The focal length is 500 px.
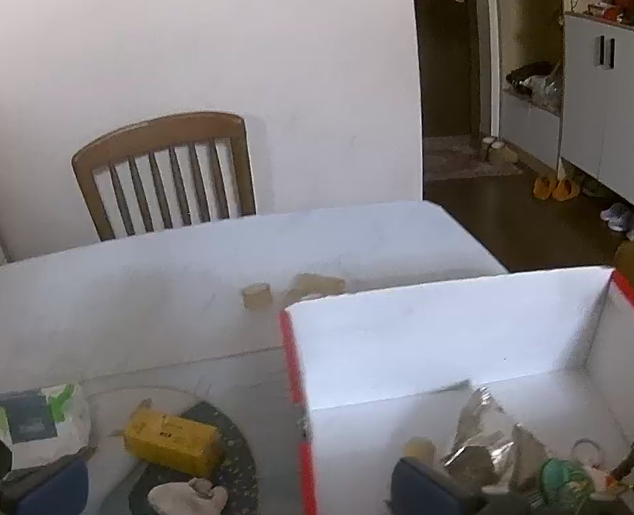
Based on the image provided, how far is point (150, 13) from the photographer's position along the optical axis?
44.28 inches

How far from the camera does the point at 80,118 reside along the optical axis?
1204 mm

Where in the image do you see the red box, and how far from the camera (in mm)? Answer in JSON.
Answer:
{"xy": [308, 492], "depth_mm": 220}

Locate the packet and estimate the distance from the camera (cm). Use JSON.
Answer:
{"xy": [33, 419], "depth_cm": 35.5}

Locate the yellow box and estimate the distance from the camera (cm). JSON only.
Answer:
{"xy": [174, 440], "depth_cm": 34.3}

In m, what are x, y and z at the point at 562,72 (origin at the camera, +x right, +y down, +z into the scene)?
(1.346, -1.046, 2.354)

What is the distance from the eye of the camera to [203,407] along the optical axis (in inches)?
16.26

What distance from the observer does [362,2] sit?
1230mm

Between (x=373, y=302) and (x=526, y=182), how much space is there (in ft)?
8.598

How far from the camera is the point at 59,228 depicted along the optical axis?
132.8cm

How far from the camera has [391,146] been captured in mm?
1457

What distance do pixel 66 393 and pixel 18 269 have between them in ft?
1.309

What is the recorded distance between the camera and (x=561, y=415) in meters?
0.374

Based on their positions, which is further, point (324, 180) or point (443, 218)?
point (324, 180)

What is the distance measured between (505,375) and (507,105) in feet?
9.435

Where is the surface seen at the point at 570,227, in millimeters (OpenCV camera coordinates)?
(1245, -191, 2228)

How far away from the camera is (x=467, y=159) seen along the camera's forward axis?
2.890 m

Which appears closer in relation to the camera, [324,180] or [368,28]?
[368,28]

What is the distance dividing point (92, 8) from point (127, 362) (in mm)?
1036
